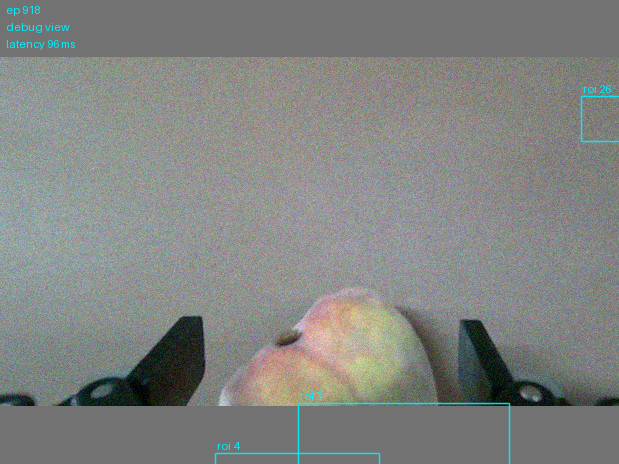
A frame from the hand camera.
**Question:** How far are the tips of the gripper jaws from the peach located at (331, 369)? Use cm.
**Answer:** The gap is 3 cm.

